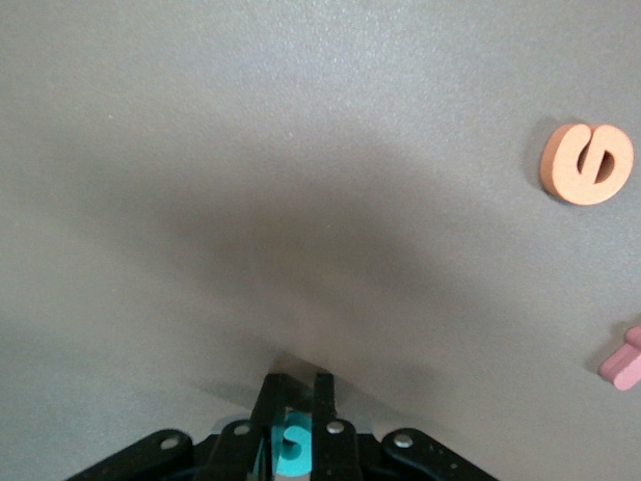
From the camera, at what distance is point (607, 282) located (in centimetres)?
14.1

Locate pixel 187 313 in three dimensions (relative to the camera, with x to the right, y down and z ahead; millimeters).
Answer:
(-48, 26, 145)

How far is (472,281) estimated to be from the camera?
0.464 feet

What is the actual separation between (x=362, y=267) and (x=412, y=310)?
0.025 metres

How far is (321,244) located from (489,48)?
0.080m

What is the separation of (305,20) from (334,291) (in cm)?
8.7

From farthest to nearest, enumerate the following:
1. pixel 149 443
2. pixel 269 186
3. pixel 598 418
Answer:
pixel 598 418 → pixel 269 186 → pixel 149 443

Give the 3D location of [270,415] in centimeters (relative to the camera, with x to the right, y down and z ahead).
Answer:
(-1.6, 5.7, 12.9)

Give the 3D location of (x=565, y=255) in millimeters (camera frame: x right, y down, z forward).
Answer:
(86, 5, 139)

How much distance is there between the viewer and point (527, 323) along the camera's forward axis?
0.146 meters

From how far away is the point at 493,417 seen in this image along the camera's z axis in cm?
15.7

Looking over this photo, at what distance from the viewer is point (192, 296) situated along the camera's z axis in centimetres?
14.3

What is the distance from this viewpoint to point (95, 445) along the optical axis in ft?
0.528

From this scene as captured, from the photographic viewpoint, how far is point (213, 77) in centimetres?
12.3

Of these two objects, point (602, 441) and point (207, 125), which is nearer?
point (207, 125)

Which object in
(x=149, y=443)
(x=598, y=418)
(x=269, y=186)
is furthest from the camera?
(x=598, y=418)

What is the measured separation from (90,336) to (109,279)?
0.080ft

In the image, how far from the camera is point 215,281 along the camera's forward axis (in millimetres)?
142

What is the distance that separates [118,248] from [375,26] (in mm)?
110

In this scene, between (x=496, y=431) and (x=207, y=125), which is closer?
(x=207, y=125)

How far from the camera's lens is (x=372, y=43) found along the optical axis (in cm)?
12.0

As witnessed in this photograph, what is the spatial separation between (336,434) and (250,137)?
93 millimetres
